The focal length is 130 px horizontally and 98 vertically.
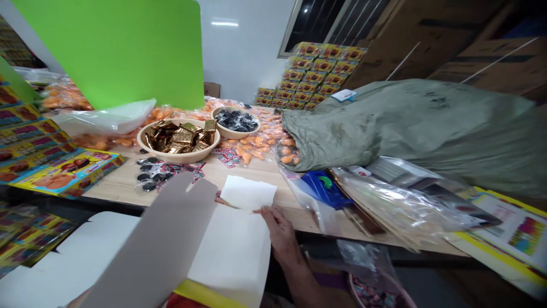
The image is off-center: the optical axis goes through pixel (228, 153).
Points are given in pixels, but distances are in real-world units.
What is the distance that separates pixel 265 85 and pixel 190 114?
5.079ft

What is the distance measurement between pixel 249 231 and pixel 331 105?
0.96 meters

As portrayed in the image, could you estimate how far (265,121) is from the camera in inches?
35.52

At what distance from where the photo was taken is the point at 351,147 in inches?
18.35

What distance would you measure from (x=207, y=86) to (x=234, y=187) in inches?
78.18

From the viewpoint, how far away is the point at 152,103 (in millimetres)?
625

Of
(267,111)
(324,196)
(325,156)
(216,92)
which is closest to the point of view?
(324,196)

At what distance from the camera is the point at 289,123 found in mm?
788

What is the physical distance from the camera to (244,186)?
0.33 meters

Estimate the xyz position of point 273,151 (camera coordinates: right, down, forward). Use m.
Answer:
(0.211, -0.014, 0.622)

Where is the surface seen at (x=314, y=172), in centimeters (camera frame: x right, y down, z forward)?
(29.9, 8.7, 46.1)

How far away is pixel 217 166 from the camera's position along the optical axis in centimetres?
52.5

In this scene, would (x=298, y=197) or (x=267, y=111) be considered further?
(x=267, y=111)

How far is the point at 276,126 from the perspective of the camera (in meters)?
0.82

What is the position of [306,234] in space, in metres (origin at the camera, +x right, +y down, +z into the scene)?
(0.439, 0.599, 0.745)

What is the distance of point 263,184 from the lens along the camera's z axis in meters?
0.33

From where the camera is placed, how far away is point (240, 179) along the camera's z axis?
1.109 ft

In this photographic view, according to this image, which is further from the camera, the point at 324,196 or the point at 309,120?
the point at 309,120

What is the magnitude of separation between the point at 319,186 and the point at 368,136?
29.0 cm

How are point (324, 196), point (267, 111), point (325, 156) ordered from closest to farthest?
point (324, 196), point (325, 156), point (267, 111)

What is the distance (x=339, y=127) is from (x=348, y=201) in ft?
1.32

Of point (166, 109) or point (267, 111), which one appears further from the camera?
point (267, 111)

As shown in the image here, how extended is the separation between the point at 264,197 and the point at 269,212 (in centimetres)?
4.4
